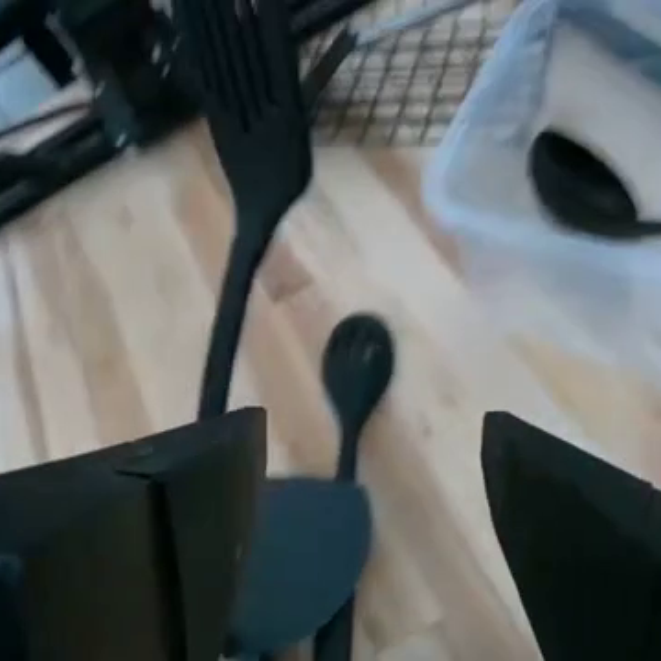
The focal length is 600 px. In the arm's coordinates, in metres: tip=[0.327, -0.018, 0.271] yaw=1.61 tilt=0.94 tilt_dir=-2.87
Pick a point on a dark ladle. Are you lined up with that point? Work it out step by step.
Dark ladle: at (584, 184)
Spot straight below the gripper: (483, 614)
Offset right in the image ≈ 0.110 m
Offset up in the image ≈ 0.266 m
Image right, in the arm's axes = (cos(yaw), sin(yaw)) = (cos(1.61), sin(1.61)) = (-0.039, 0.999)
Image up, in the arm's axes = (-sin(yaw), cos(yaw)) = (-0.999, -0.039)
Move = offset right × image right + offset up × image up = 0.110 × (-0.039, 0.999) + 0.266 × (-0.999, -0.039) = (-0.270, 0.100) m
Goal = tip + move = (0.327, -0.018) + (-0.270, 0.100) = (0.057, 0.082) m
Distance to move = √((-0.270)² + 0.100²) = 0.288 m
Lined up (within 0.02 m)? 0.288 ≥ 0.02, so no
